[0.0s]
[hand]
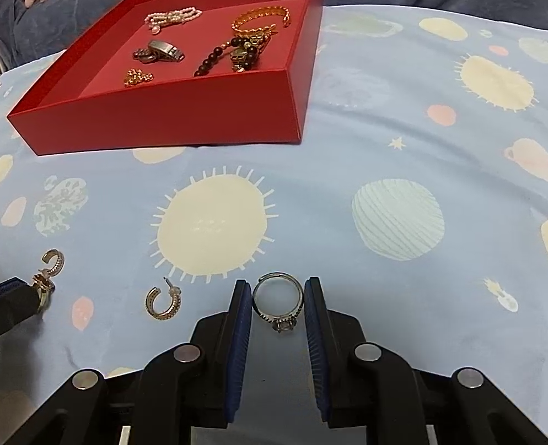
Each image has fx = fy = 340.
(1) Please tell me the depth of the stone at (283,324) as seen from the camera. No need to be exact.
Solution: It's about 14 cm away.
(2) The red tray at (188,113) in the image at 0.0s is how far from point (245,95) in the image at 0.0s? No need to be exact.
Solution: ~4 cm
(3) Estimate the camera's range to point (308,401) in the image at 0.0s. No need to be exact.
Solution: Around 12 cm.
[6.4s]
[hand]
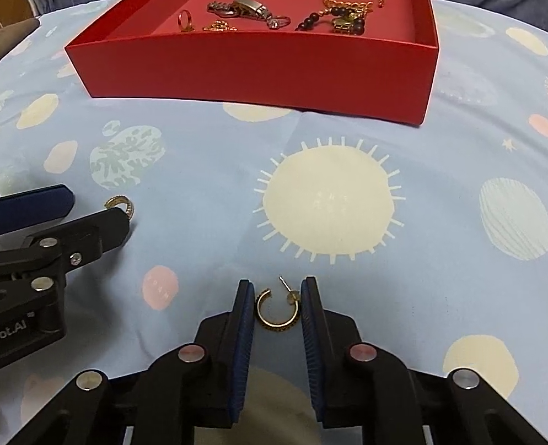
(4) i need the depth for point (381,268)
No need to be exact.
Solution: Maybe 13 cm.
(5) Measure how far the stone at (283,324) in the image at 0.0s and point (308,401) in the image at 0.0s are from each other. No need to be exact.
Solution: Somewhere around 3 cm.
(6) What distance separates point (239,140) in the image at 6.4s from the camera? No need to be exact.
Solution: Point (239,140) in the image at 6.4s sits about 18 cm away.
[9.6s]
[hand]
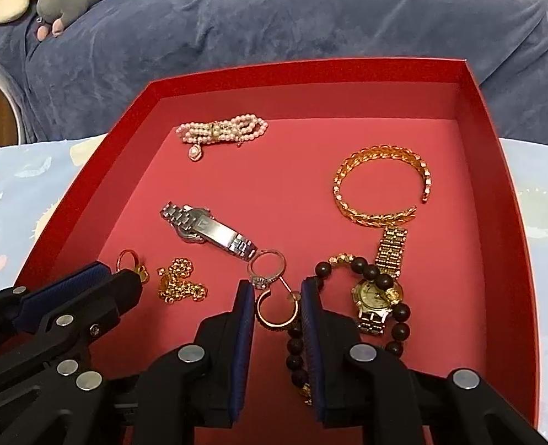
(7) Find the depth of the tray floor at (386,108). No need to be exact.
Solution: Estimated at 22 cm.
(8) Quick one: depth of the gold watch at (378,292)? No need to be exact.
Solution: Close to 14 cm.
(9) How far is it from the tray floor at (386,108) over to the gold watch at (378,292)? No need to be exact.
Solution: Somewhere around 14 cm.
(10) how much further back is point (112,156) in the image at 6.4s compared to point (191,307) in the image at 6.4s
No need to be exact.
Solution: About 5 cm.
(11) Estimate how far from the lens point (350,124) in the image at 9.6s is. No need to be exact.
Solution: Estimated at 23 cm.
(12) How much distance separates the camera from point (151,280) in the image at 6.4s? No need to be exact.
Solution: Point (151,280) in the image at 6.4s sits about 14 cm away.
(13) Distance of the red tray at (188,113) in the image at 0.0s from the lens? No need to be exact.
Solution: 19 cm, roughly.
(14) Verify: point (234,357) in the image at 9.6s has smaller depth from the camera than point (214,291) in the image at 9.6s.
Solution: yes
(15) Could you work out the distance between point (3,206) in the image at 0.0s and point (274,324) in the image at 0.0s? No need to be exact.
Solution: That's roughly 25 cm.
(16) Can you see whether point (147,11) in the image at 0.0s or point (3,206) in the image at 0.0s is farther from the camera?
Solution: Point (147,11) in the image at 0.0s lies farther out.
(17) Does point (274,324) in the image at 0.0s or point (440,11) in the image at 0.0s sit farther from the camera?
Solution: point (440,11) in the image at 0.0s
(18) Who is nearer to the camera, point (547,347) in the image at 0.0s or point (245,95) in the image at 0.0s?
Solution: Should be point (547,347) in the image at 0.0s.
